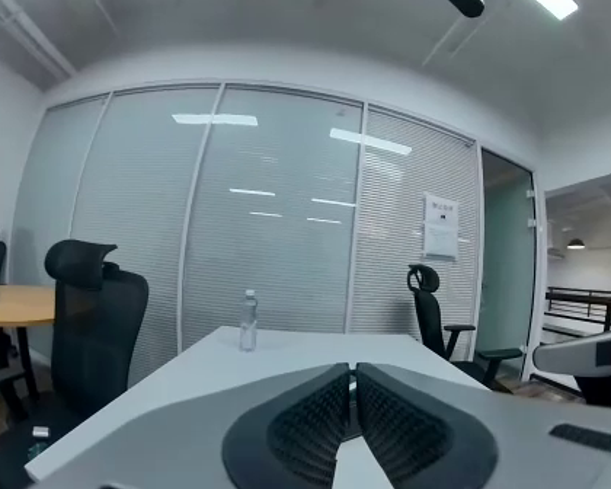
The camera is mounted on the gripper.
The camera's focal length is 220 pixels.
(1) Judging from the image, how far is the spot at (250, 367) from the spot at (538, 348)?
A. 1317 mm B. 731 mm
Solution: B
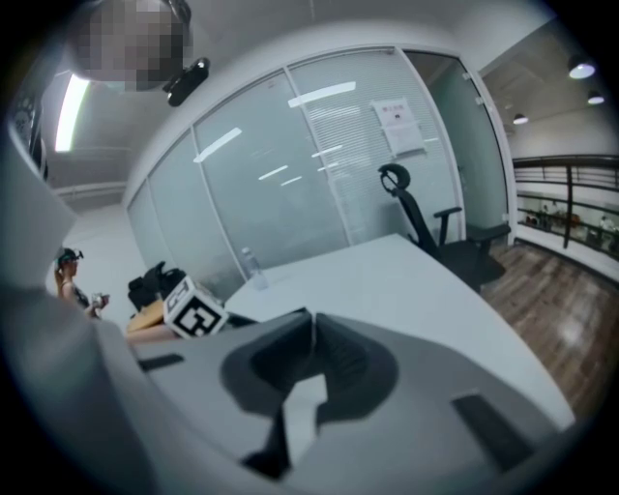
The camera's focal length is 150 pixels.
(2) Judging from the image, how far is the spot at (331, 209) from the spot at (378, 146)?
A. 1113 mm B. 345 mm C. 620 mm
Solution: C
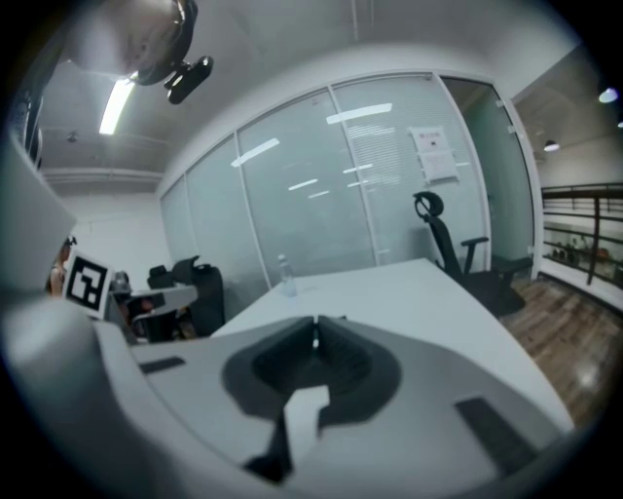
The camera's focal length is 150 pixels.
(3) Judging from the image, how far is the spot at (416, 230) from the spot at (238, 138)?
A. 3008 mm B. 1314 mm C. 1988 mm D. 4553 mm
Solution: C
